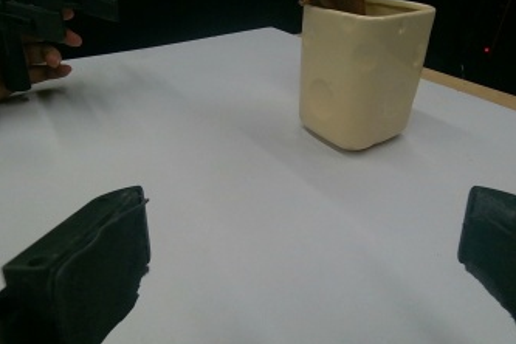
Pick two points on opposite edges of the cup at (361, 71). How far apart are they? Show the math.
Physical size ≈ 9.7 cm
Edges: (301, 71), (420, 71)
Apparent size = 420 - 301 = 119 px
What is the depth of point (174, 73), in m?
0.454
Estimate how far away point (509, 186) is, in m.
0.253
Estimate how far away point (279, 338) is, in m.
0.160
